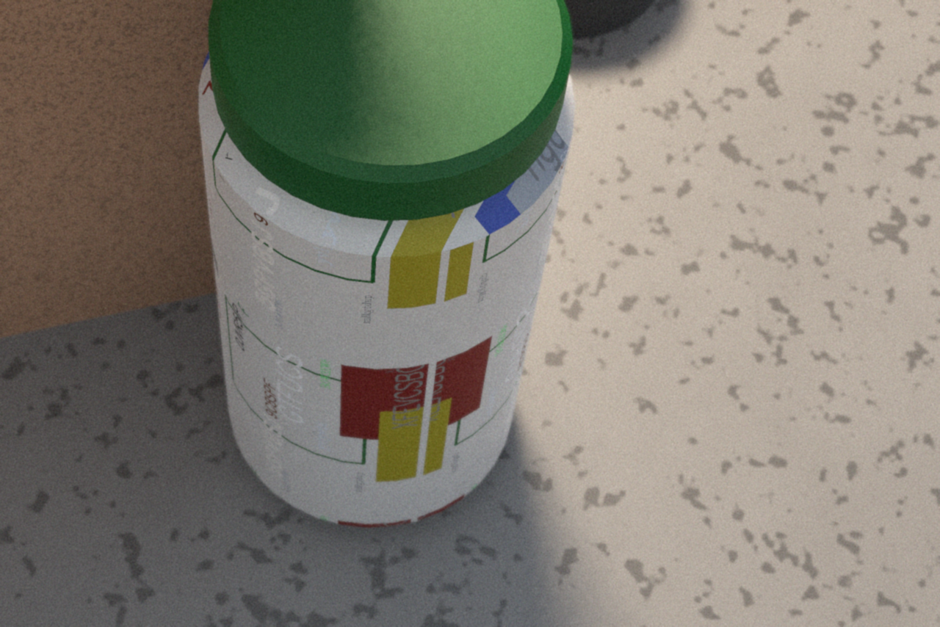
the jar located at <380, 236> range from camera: 29.1 cm
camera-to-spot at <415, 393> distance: 33.7 cm
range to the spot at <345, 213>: 28.6 cm
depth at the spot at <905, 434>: 42.0 cm
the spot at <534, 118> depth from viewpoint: 28.4 cm
